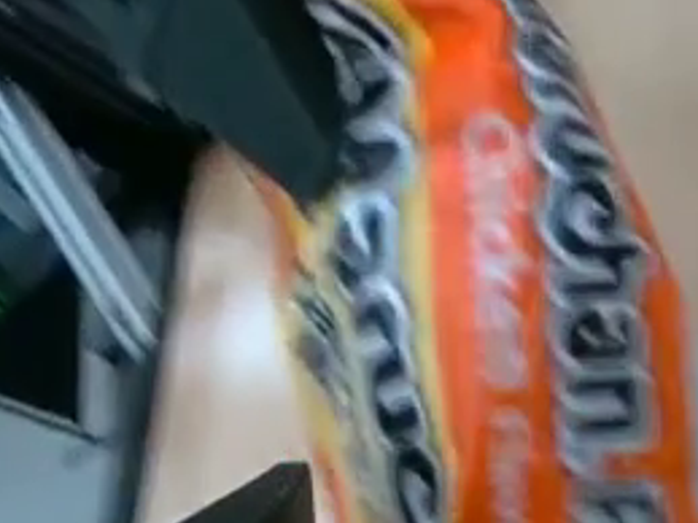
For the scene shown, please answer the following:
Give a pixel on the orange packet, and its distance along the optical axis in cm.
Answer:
[540,429], 9.5 cm

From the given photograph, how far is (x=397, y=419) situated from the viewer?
0.103 metres

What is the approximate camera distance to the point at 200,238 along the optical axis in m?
0.446

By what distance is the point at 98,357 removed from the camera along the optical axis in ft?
1.570

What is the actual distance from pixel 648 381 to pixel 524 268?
0.019 meters

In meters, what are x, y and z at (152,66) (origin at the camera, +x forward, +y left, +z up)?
(0.133, 0.027, 0.027)

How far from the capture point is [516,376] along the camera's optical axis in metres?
0.096

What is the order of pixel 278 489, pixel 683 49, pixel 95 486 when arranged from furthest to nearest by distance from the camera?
1. pixel 95 486
2. pixel 683 49
3. pixel 278 489

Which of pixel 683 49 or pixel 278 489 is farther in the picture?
pixel 683 49

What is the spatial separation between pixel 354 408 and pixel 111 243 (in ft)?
1.224

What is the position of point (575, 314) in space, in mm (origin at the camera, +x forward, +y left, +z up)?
(95, -25, -6)

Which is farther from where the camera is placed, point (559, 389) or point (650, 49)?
point (650, 49)

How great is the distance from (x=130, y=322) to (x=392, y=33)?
35.6cm

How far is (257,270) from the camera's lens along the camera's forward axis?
1.240ft

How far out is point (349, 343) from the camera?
10.8cm

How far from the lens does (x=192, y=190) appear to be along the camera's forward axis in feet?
1.589

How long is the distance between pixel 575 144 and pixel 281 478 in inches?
1.98

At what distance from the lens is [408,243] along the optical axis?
0.344 ft
